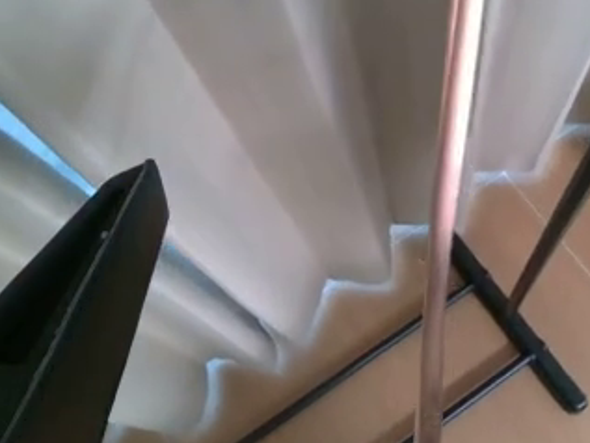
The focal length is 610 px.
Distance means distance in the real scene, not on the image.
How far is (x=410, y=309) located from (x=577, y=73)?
0.524 m

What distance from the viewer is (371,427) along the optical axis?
1079 millimetres

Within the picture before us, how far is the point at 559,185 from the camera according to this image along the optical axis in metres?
1.175

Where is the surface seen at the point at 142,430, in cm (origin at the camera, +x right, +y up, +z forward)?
(-28.1, -38.9, 116.7)

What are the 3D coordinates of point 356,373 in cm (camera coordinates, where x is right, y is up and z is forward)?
(11.5, -28.0, 112.4)

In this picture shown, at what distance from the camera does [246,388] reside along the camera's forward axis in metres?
1.161

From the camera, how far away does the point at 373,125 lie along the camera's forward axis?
0.830m

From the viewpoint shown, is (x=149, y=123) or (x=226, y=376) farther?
(x=226, y=376)

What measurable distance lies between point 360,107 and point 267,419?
25.40 inches

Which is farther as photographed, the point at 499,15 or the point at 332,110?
the point at 499,15

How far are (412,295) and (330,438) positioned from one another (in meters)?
0.301

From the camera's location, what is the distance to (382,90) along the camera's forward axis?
747 mm

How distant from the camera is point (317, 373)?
1.141 meters

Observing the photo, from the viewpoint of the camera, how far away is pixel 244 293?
2.734ft

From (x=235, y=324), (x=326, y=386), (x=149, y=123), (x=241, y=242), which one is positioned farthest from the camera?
(x=326, y=386)

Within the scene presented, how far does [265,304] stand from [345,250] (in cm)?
16.9

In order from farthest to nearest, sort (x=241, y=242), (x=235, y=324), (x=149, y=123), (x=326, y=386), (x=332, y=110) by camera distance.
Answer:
1. (x=326, y=386)
2. (x=235, y=324)
3. (x=241, y=242)
4. (x=332, y=110)
5. (x=149, y=123)

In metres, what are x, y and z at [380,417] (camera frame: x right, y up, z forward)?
(0.154, -0.350, 1.083)

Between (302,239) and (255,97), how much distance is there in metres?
0.407

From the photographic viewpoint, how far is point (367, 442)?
107.1cm

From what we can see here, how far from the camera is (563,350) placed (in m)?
1.059

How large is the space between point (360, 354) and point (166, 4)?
2.741ft

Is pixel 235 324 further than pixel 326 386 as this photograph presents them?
No
